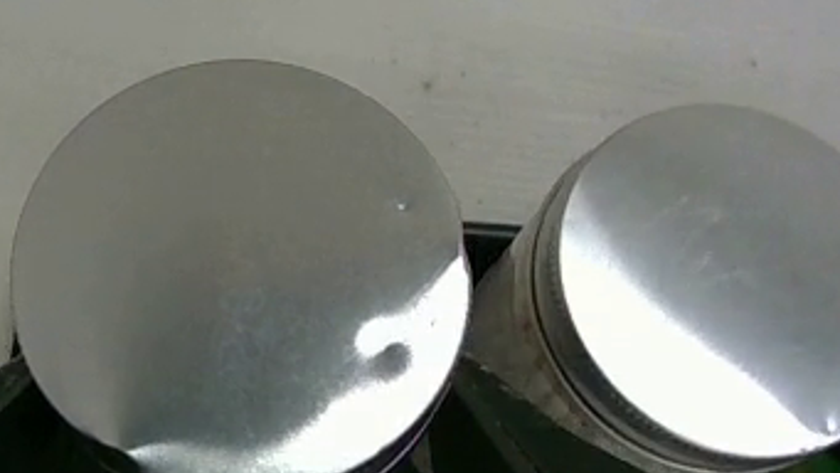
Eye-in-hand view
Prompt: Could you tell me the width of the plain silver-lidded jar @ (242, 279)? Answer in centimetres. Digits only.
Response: 5.9

